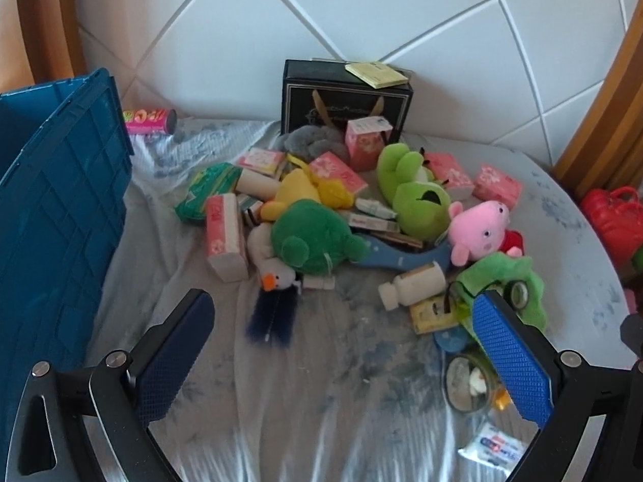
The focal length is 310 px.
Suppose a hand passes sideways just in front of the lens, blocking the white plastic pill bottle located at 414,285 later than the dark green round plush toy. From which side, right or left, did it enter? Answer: left
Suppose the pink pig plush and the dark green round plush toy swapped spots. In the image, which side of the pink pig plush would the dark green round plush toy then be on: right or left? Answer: right
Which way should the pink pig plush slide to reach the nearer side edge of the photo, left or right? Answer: right
